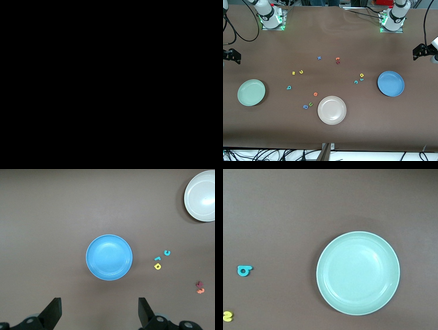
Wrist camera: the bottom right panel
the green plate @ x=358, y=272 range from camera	55cm
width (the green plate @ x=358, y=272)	20cm
